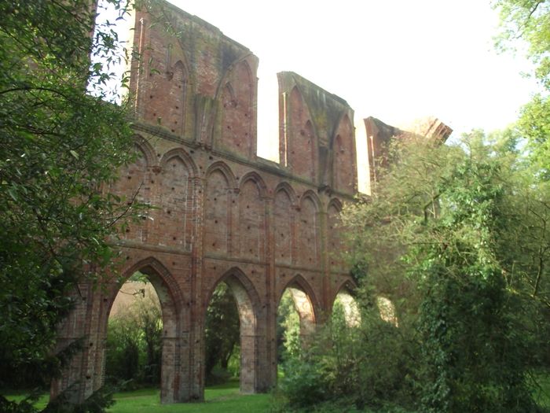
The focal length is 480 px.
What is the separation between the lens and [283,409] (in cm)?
1108

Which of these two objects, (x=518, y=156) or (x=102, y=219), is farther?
(x=518, y=156)

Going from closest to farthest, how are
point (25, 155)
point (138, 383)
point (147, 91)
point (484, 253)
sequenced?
1. point (25, 155)
2. point (484, 253)
3. point (147, 91)
4. point (138, 383)

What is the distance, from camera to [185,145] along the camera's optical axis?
14.8 m

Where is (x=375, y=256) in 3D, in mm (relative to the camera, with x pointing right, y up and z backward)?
(3106, -1523, -14750)

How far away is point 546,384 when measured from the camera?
11.0 metres

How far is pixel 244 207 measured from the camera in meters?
16.3

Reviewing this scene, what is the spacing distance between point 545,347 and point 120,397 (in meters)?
15.9

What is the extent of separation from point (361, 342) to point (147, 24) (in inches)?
428

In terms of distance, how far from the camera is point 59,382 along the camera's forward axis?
1091cm

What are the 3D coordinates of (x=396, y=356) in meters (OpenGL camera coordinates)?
(2.75, -3.40, -10.86)

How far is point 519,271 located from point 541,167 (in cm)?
536

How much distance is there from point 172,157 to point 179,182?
2.57 feet

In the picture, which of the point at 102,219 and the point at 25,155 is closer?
the point at 25,155

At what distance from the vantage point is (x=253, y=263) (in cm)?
1591

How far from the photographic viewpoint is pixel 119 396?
20453mm

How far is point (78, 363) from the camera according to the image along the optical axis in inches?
437

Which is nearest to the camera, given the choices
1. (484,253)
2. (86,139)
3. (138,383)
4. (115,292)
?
(86,139)

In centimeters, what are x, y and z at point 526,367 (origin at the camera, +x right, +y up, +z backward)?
(457, -293, -871)

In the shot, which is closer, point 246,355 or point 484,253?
point 484,253

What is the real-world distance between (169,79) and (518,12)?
31.9ft

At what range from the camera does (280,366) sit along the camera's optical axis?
12.7m

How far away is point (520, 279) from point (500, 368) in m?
1.56
